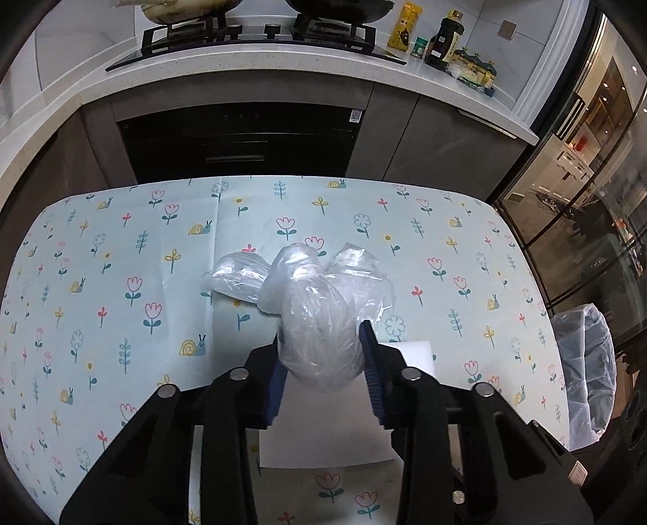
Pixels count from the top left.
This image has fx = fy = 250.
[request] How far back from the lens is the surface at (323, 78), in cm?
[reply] Somewhere near 41.3 centimetres.
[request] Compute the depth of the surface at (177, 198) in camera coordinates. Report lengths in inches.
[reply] That's 8.0 inches.
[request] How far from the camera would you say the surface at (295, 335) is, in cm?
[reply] Its depth is about 10.8 centimetres.
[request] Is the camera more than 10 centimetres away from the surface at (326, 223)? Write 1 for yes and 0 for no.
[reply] 1
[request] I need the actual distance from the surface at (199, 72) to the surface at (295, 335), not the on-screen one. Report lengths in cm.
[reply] It comes to 51.0 centimetres.
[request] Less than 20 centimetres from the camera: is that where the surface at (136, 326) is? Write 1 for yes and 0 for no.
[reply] 1
